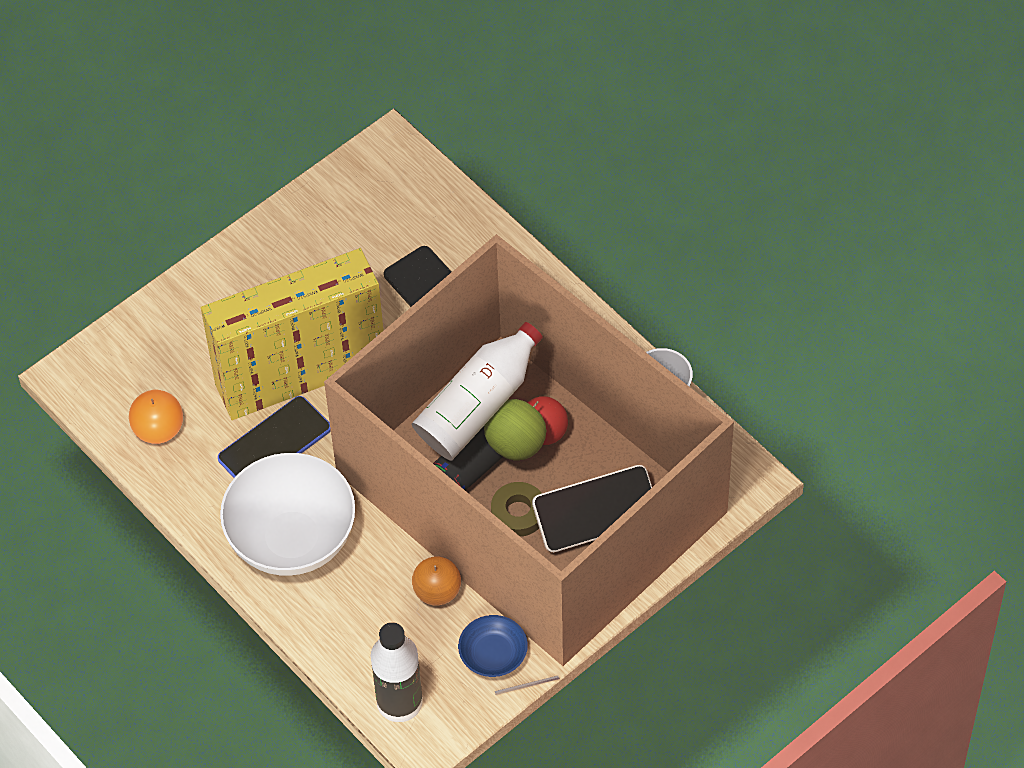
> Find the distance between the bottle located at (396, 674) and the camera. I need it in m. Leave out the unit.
3.80
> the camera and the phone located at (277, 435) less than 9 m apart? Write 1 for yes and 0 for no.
1
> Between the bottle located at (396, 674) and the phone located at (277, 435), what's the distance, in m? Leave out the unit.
0.45
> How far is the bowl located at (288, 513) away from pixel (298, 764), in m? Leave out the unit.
0.67
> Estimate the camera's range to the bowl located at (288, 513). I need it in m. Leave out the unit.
4.06
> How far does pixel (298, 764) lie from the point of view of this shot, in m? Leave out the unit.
4.62
